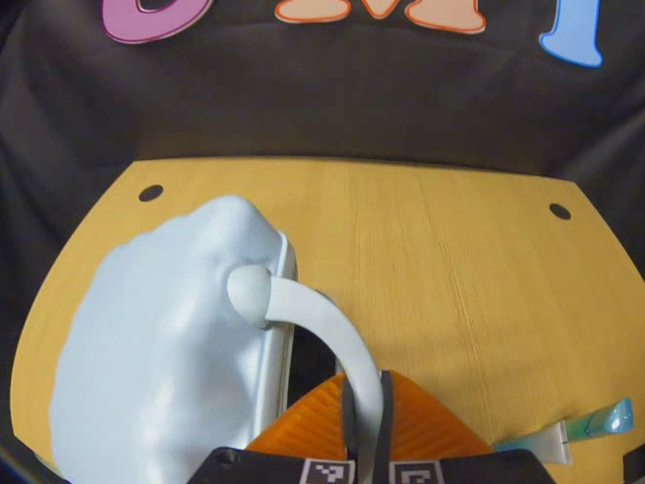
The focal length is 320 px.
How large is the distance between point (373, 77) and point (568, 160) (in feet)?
1.619

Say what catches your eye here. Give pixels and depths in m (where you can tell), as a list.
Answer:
- pale blue suitcase (159,370)
- wooden table (475,281): 0.404 m
- teal skin care tube (600,420)

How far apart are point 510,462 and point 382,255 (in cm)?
40.1

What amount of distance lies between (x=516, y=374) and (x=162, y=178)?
2.434ft

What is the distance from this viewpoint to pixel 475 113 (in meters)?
0.498

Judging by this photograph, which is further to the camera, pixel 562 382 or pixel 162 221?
pixel 162 221

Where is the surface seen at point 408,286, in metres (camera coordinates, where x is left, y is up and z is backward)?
(-0.114, -0.068, -0.406)

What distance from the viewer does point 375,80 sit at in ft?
1.546

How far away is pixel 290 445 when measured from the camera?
0.080 m

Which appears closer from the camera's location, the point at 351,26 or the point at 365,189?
the point at 351,26

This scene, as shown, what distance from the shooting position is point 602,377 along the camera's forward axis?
0.264 meters

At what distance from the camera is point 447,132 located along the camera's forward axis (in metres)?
0.541

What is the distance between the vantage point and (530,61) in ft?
1.260

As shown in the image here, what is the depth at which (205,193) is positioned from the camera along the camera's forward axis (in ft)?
1.858

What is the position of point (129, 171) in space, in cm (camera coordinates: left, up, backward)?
(47.6, 19.0, -64.3)

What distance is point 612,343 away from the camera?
29.7 cm

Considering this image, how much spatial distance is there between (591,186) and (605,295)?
40.1 cm

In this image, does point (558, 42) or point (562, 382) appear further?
point (558, 42)
